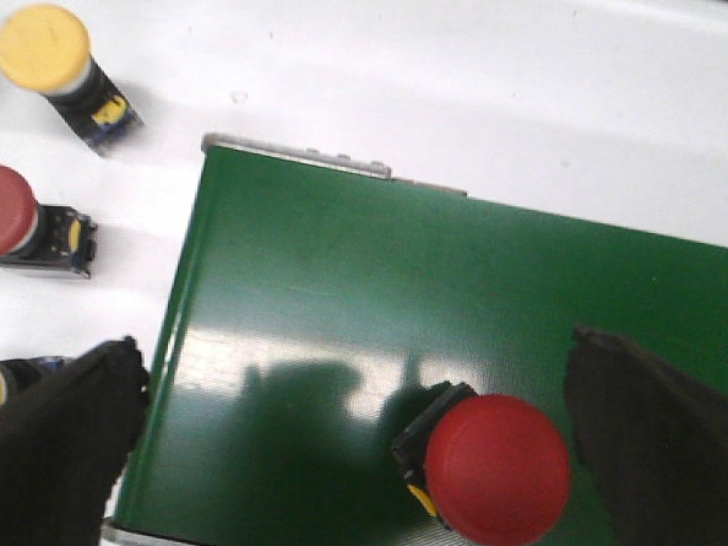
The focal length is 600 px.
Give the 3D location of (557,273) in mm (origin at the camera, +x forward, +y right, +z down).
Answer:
(246, 78, 0)

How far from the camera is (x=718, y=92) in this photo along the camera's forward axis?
340mm

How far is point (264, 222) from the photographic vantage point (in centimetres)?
24.2

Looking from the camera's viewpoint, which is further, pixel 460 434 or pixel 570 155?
pixel 570 155

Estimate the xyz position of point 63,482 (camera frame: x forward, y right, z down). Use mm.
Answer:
(78, -38, 26)

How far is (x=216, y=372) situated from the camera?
0.233 meters

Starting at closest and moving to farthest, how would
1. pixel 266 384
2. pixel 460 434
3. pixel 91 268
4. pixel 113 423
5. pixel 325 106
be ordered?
pixel 113 423 < pixel 460 434 < pixel 266 384 < pixel 91 268 < pixel 325 106

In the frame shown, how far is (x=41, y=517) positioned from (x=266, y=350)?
162 millimetres

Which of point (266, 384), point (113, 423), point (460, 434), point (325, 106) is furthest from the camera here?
point (325, 106)

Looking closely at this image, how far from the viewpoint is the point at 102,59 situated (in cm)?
32.0

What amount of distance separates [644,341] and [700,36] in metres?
0.210

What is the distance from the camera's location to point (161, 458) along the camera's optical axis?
0.226m

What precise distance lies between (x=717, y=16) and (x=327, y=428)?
0.325 metres

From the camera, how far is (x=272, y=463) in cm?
22.8

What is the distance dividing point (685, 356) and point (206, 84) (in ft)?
0.868

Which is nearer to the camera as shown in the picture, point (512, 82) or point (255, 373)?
point (255, 373)

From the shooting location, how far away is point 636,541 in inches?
3.34

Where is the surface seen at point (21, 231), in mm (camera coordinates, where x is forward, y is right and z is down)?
(232, -132, -16)

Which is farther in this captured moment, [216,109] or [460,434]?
[216,109]

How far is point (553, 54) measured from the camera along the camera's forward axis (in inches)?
13.30

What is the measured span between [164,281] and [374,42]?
0.569ft

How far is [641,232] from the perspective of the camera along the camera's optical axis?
250mm

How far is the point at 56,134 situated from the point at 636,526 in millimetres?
319
